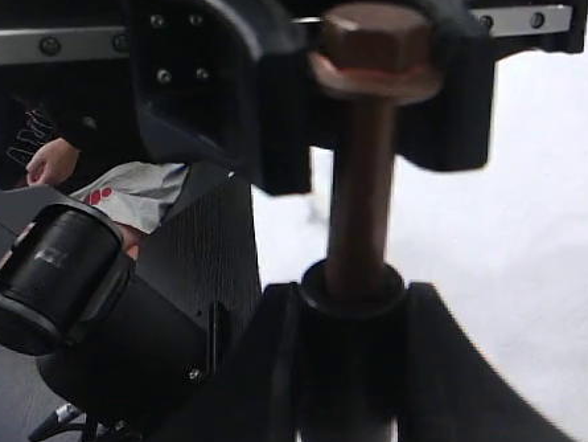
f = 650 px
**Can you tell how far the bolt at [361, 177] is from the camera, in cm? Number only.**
9.3

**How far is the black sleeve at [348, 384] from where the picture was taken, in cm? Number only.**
10.6

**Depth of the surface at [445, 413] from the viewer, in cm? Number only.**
7.6

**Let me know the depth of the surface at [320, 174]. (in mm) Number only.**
612

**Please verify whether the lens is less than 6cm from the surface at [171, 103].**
no

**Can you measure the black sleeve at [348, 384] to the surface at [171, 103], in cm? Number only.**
6.5

